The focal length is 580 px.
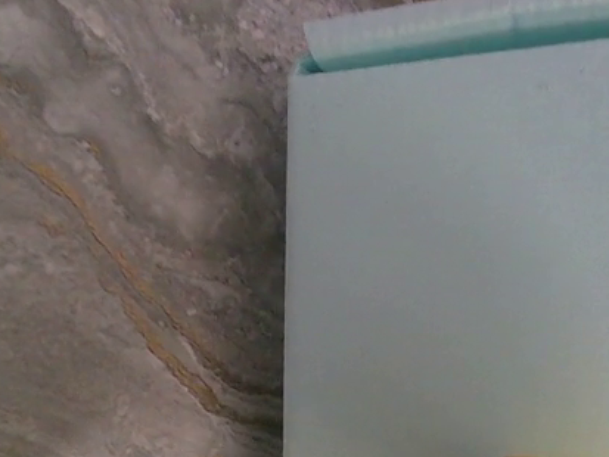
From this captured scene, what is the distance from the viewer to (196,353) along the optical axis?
0.12 m

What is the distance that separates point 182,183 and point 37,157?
0.03m

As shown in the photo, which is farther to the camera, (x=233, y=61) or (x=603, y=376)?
(x=233, y=61)

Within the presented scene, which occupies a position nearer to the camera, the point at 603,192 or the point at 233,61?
the point at 603,192

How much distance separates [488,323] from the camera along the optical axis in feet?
0.30

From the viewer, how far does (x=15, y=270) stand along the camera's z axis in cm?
10.1

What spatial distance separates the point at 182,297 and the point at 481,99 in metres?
0.07

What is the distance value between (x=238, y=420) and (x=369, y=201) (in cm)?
5.8

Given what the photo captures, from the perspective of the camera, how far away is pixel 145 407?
11.2cm

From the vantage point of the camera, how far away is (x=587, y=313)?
88 millimetres

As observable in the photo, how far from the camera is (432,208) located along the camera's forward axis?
3.81 inches

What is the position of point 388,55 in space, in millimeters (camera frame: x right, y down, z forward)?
(15, -30, 102)

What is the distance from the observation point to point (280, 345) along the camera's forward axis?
0.13m

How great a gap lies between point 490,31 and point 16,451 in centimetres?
10.6

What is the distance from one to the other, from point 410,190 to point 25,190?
0.215 feet

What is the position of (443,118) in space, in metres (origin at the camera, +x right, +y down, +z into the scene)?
(0.023, -0.018, 0.097)

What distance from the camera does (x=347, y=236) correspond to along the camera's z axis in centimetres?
10.1

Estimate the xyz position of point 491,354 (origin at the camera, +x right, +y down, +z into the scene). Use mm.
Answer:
(31, 21, 92)

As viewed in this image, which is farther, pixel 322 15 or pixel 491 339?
pixel 322 15

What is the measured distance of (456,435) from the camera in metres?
0.09

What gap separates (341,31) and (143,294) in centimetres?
6.1
